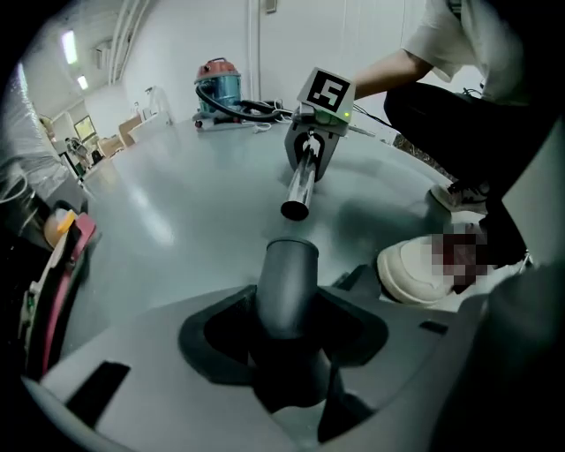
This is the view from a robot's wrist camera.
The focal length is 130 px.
the spot at (246, 183) z-depth: 30 cm
lens-to-spot at (303, 221) distance: 23 cm
extra camera distance the spot at (351, 184) compared to the spot at (285, 242): 19 cm
the spot at (283, 257) z distance from camera: 11 cm
the spot at (229, 239) distance from lens: 20 cm
lens-to-spot at (220, 162) distance: 37 cm
